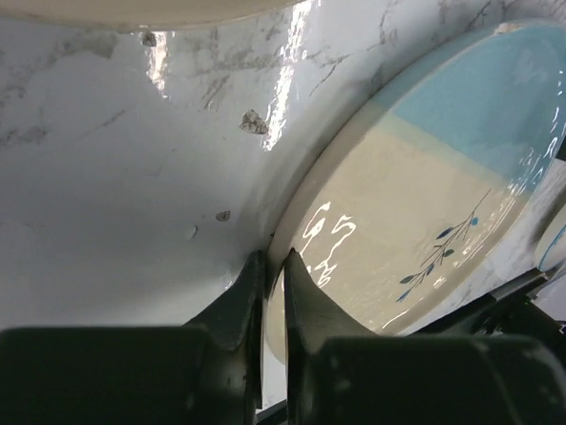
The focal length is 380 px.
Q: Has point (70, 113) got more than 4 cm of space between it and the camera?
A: yes
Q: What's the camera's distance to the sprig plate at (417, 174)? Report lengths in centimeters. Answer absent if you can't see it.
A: The camera is 16.8 cm from the sprig plate at (417, 174).
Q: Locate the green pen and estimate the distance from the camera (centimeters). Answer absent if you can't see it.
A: absent
